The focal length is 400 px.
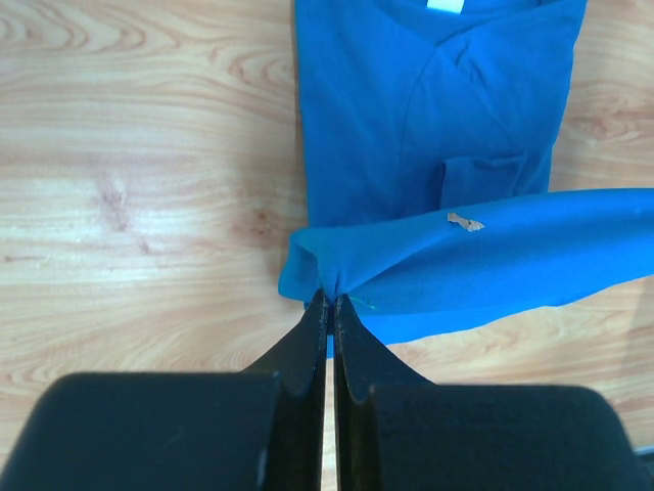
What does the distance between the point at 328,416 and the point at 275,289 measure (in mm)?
233

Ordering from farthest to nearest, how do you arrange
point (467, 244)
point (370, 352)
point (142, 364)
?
point (142, 364)
point (467, 244)
point (370, 352)

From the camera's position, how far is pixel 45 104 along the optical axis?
0.221 metres

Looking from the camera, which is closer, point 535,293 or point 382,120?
point 535,293

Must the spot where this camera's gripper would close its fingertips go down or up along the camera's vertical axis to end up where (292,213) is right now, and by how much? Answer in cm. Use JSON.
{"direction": "up", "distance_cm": 4.5}

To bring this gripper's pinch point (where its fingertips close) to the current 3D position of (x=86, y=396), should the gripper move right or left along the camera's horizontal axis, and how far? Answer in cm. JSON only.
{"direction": "left", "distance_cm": 1.9}

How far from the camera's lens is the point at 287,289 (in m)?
0.290

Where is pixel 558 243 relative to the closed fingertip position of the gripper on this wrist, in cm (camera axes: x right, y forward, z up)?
(10.0, 2.6, 2.2)

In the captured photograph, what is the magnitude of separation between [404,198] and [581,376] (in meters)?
0.299

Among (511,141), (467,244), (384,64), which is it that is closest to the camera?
(467,244)

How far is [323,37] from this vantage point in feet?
0.801

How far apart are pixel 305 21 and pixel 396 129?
0.294ft

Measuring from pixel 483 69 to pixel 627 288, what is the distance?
278mm

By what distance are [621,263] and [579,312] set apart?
22.5 cm

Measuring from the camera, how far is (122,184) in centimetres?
24.4

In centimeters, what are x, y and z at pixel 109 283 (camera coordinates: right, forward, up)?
(-14.6, 25.9, -2.3)

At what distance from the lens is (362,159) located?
0.897ft

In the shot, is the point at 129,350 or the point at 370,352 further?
the point at 129,350

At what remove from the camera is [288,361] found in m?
0.083

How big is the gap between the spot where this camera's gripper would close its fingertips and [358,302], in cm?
1.6

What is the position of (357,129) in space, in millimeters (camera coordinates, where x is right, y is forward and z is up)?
(16, 267, 80)

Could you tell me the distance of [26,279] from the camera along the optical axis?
24.4cm

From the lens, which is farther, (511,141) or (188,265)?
(511,141)

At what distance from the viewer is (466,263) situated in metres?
0.166

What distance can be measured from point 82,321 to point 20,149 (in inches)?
4.38

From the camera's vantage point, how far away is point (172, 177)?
25.1 centimetres

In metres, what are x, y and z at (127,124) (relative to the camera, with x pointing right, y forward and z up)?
(-0.123, 0.235, 0.074)
